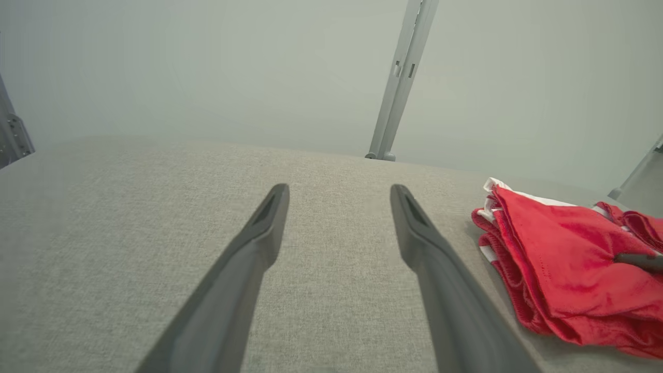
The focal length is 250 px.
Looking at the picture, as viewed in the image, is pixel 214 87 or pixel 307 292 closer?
pixel 307 292

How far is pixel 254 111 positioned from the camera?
0.627m

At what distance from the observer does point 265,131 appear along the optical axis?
25.83 inches

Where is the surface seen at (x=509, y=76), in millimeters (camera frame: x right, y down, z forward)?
(488, -279, 672)

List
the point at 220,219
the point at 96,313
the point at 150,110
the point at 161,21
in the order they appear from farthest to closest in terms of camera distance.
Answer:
the point at 150,110
the point at 161,21
the point at 220,219
the point at 96,313

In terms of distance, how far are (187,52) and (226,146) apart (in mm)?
336

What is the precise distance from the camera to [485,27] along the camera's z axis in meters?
0.610

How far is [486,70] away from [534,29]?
15.1 centimetres

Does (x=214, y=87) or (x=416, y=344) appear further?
(x=214, y=87)

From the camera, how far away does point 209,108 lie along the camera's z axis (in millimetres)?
607

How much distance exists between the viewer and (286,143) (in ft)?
2.234

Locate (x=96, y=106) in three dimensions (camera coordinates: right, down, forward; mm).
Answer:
(-549, -167, 564)

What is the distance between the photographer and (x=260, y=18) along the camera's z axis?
534mm

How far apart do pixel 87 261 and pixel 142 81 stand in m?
0.530

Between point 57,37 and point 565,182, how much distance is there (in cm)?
149.9

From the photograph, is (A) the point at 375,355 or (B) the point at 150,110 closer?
(A) the point at 375,355

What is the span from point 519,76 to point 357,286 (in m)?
0.774

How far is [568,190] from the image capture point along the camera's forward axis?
0.464 metres

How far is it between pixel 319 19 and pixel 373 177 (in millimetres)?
409

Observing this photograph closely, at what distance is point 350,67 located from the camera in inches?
24.10

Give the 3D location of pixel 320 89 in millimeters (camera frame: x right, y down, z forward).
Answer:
(-26, -221, 627)

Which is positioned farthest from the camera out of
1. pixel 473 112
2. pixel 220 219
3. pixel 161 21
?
pixel 473 112

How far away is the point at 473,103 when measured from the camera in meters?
0.700
